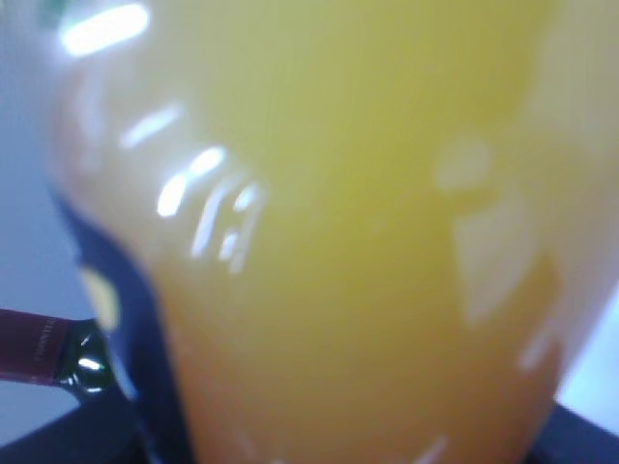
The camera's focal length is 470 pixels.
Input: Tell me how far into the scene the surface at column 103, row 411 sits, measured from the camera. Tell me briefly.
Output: Around 2.9 inches.
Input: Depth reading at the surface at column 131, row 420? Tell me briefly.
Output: Looks like 2.8 inches.
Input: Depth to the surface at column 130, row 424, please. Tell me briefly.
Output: Maybe 2.8 inches.
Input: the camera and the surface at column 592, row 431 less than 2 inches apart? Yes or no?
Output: no
